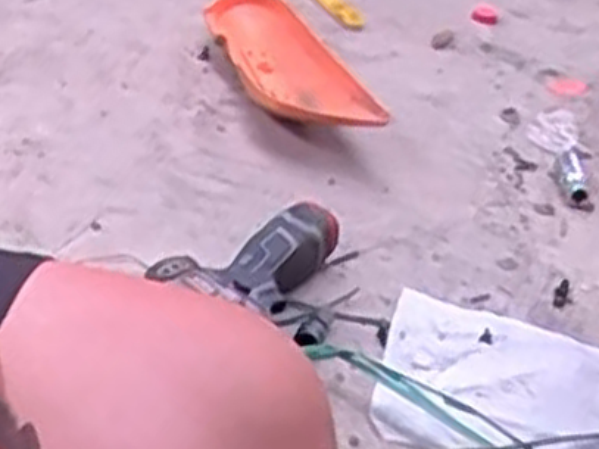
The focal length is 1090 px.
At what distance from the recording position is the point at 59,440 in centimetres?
37.8

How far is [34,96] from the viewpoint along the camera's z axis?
1.102 m

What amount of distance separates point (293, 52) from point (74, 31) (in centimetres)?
26.3

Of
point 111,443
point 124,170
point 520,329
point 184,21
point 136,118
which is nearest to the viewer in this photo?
point 111,443

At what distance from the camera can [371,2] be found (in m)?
1.331

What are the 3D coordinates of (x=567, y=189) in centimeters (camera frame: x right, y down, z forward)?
(26.4, -3.5, 109.4)

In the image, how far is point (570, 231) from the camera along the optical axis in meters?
1.048

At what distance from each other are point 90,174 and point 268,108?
8.21 inches

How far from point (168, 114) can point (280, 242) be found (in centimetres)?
29.2

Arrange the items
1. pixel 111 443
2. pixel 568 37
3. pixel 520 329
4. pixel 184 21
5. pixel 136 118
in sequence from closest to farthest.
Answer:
pixel 111 443, pixel 520 329, pixel 136 118, pixel 184 21, pixel 568 37

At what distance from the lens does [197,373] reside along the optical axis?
1.304 feet

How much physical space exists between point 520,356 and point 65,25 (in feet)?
2.186

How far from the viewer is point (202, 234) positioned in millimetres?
943

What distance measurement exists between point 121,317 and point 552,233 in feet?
2.296

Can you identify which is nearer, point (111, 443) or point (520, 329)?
point (111, 443)

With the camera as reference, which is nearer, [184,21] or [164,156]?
[164,156]

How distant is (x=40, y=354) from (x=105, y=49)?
2.812 ft

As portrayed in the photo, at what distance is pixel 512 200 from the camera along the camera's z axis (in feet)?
3.522

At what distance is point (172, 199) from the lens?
98.7 centimetres

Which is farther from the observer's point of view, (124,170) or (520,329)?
(124,170)

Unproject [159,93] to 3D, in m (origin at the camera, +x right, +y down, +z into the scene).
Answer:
(-0.150, -0.140, 1.158)

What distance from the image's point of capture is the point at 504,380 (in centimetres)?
86.0

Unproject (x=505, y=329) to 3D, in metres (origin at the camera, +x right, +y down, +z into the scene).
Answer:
(0.168, 0.085, 0.905)
